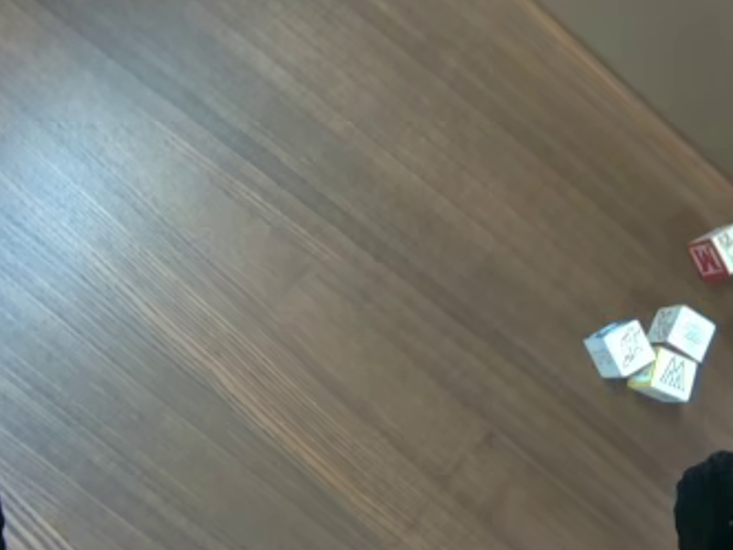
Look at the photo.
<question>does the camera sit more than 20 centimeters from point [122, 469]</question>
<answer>yes</answer>
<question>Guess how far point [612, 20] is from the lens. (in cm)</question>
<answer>approx. 54.2 centimeters</answer>
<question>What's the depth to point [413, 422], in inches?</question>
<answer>approx. 19.1 inches</answer>
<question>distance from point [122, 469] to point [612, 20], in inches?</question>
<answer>approx. 18.5 inches</answer>
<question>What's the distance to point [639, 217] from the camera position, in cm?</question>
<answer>approx. 55.1 centimeters</answer>
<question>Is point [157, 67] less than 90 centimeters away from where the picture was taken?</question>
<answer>yes</answer>
